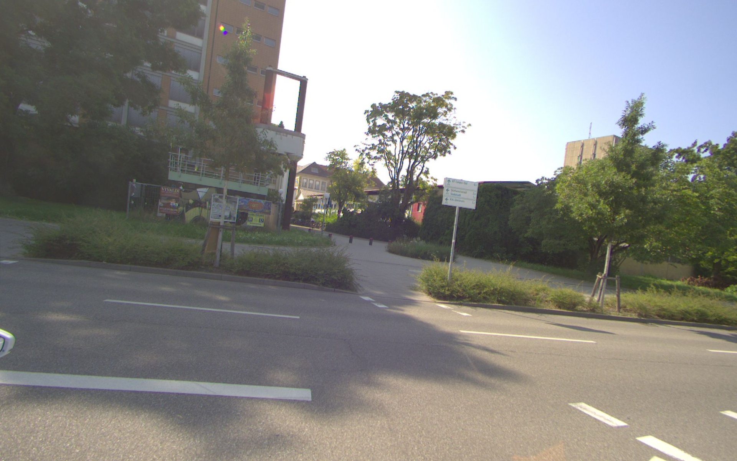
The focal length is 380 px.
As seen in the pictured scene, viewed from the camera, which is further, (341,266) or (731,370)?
(341,266)

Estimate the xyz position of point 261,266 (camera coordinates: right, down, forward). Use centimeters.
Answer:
(-277, 63, 970)

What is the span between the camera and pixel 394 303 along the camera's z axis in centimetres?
915

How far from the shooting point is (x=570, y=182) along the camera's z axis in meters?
22.6

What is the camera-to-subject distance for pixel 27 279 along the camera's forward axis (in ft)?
21.8

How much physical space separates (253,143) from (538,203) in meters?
18.0

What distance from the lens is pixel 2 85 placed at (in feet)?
50.1

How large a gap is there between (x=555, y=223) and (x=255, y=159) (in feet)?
55.8

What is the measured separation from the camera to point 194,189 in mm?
18916

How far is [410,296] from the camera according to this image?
10474 mm

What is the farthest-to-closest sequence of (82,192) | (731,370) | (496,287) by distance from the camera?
(82,192), (496,287), (731,370)

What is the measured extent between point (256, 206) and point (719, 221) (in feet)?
73.3

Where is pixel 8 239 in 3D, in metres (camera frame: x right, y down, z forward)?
(-9.90, -0.02, 10.36)

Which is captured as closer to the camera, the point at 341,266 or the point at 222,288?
the point at 222,288

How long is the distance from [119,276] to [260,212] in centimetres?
1156

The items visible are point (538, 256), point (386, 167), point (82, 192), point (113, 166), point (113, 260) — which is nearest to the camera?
point (113, 260)

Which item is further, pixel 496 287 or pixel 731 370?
pixel 496 287

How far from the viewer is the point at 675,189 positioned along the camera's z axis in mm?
18097

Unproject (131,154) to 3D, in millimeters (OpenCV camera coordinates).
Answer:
(-12537, -4352, 19902)

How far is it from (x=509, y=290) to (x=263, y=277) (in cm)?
700

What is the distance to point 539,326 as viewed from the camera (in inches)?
340

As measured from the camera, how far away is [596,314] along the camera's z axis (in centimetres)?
1140

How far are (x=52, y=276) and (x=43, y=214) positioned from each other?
10.8m
